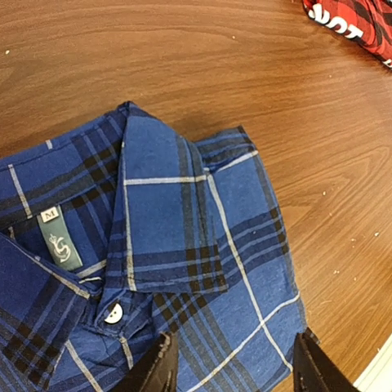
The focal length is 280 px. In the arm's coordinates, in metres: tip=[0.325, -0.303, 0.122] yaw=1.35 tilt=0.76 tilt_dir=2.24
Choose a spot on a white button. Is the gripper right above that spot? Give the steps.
White button: pixel (113, 313)
Going straight down, the gripper lands at: (173, 307)
Error right in the picture ~ -0.036 m
Error up in the picture ~ -0.002 m
Picture right, in the arm's axes = (cos(yaw), sin(yaw)) = (cos(1.35), sin(1.35)) = (0.219, 0.976)
Picture up, in the arm's axes = (-sin(yaw), cos(yaw)) = (-0.976, 0.219)
Move = error right * picture right + error up * picture up = -0.036 * (0.219, 0.976) + (-0.002) * (-0.976, 0.219) = (-0.006, -0.036) m
New position = tip + move = (0.325, -0.303) + (-0.006, -0.036) = (0.319, -0.339) m
Distance to move = sqrt((-0.006)**2 + (-0.036)**2) = 0.036 m
Lined up (within 0.02 m)? 0.036 >= 0.02, so no
